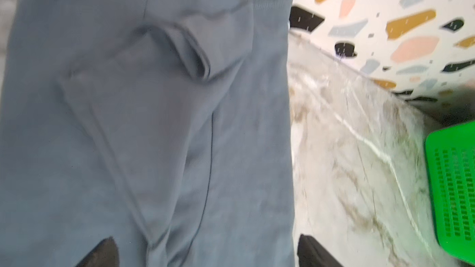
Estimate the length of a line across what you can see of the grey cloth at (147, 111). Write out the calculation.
Real size ~ 25.1 cm
Opposite edges: (0, 111), (289, 111)
Size in the image = 289 - 0 = 289 px
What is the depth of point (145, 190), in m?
0.17
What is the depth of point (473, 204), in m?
0.35
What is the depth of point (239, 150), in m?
0.22
